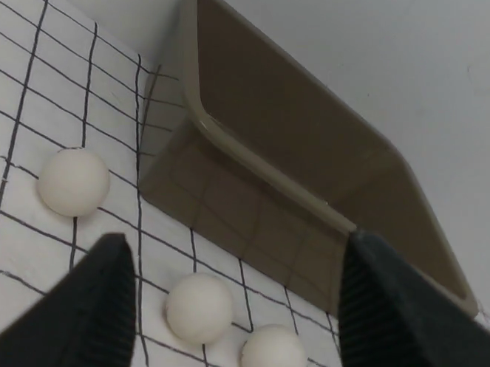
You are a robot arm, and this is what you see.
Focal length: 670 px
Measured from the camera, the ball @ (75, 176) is 37 centimeters away.
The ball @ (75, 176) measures 4 centimeters across.
